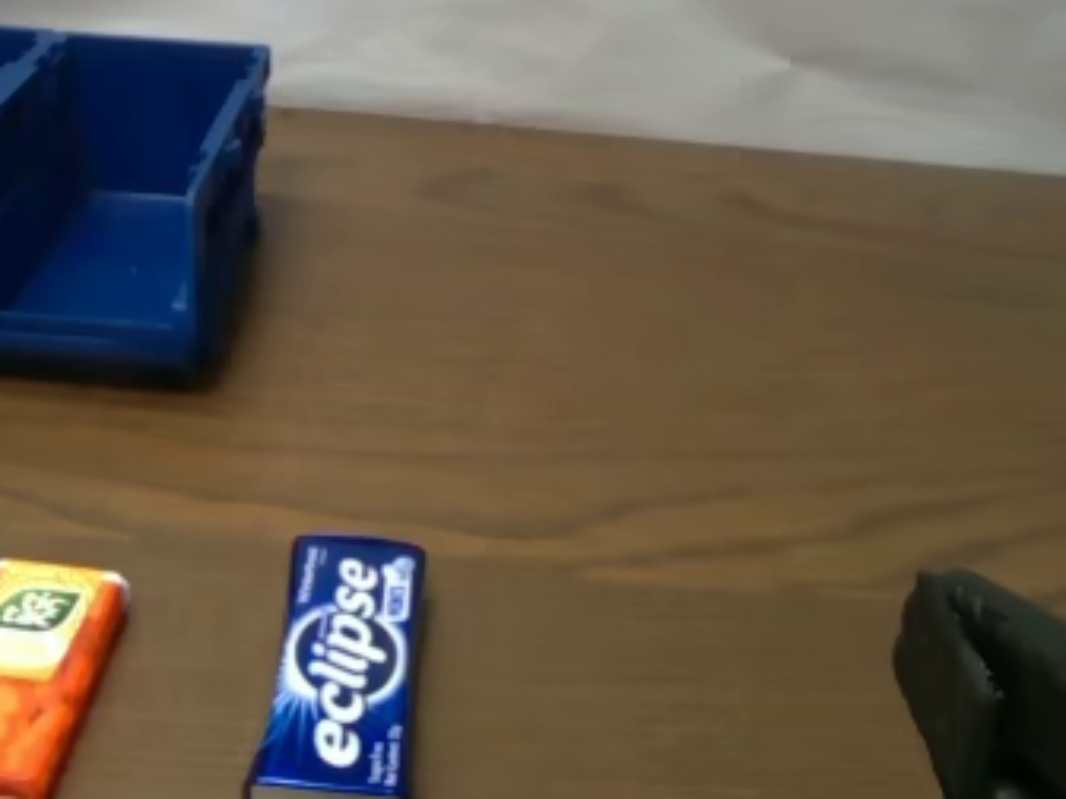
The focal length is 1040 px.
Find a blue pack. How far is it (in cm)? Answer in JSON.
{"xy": [331, 753], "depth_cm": 24.3}
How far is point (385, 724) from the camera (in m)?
0.251
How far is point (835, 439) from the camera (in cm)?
39.3
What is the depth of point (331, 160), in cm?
56.2
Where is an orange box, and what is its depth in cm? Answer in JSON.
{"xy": [23, 670], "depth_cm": 25.8}
